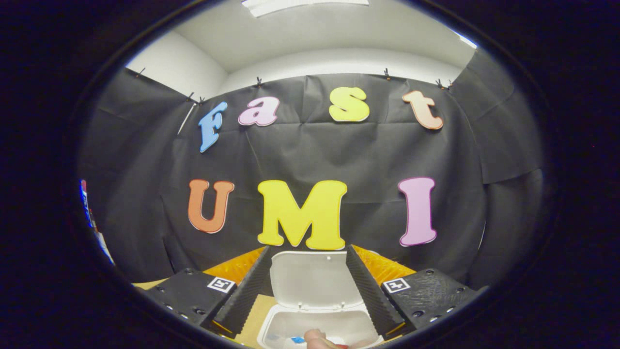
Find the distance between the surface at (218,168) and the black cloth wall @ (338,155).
~22.5 in
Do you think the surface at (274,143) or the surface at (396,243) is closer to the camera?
the surface at (396,243)
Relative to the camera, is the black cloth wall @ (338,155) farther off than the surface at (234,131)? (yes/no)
no
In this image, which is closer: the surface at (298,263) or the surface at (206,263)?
the surface at (298,263)
